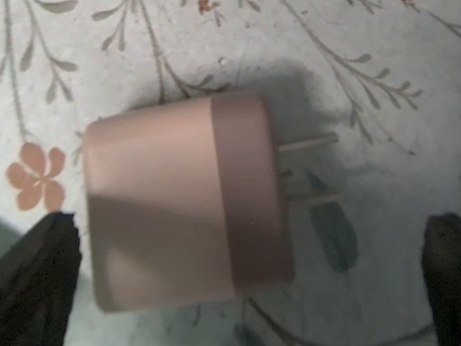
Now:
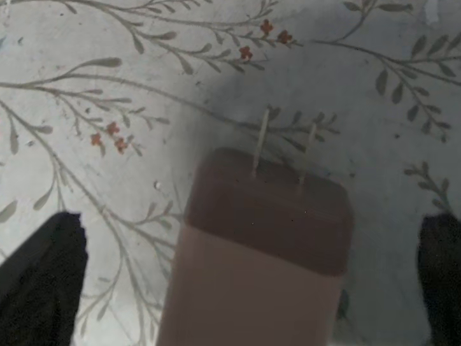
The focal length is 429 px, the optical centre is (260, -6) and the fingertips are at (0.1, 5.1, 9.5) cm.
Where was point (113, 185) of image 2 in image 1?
[180, 38]
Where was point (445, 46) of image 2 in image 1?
out of view
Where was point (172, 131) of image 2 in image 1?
[258, 20]
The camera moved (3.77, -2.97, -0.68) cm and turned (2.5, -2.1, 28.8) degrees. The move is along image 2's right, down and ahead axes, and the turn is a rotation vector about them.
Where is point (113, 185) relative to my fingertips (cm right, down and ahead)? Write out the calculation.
Match in image 1: (180, 38)
Lens distortion: small
With the camera's turn undone = (180, 38) rotated by (-2.5, 2.1, -28.8) degrees = (231, 85)
Disparity in x = 231 - 113 = 118 px
Pixels from centre = 231 - 260 = -29 px
Depth = (focal length * move right - pixels from centre * move ahead) / disparity = (429 * 3.77 - (-29) * (-0.68)) / 118 = (1617.33 - 19.72) / 118 = 1597.61 / 118 = 13.5 cm
Right of the camera ≈ -4.7 cm
Down from the camera ≈ 5.6 cm
Offset = (right, down, depth) - fingertips = (-4.7, 5.6, 13.5) - (0.1, 5.1, 9.5) = (-4.8, 0.5, 4.0) cm
Would closing now pinch that exact spot? no
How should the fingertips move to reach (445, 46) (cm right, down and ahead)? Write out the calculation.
Match in image 1: out of view, so can't triangulate
Depth ≈ 13.0 cm
Right of the camera = (x - centre x) * depth / focal length = (445 - 260) * 13.0 / 429 = 5.6 cm
Down from the camera = (y - centre y) * depth / focal length = (46 - (-6)) * 13.0 / 429 = 1.6 cm
Offset = (right, down, depth) - fingertips = (5.6, 1.6, 13.0) - (0.1, 5.1, 9.5) = (5.5, -3.5, 3.5) cm
Would closing now pinch that exact spot? no
